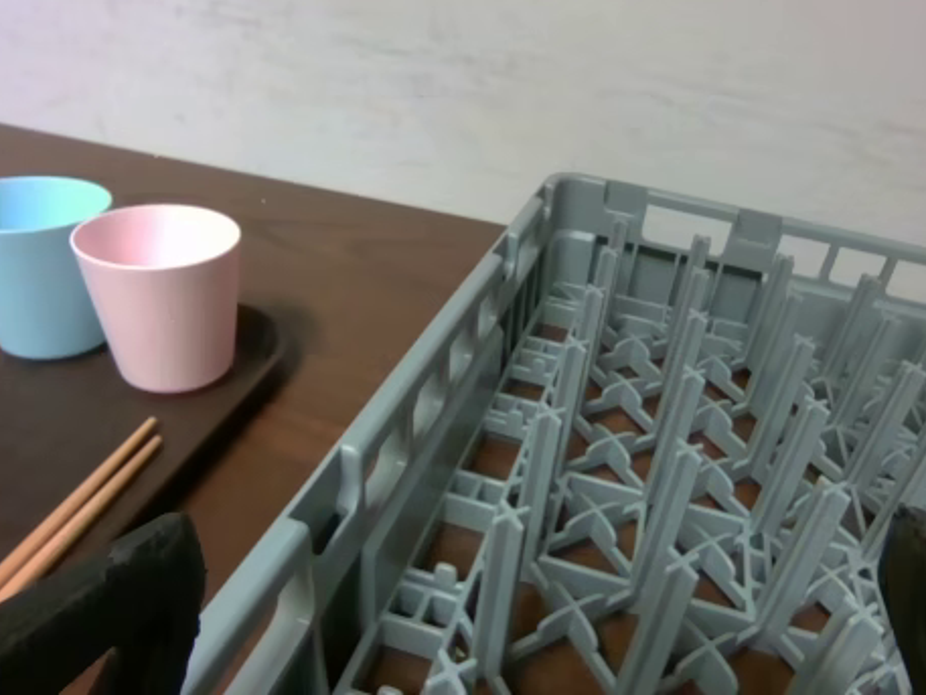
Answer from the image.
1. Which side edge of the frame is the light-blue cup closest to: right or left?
left
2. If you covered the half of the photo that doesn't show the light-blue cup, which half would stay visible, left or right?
left
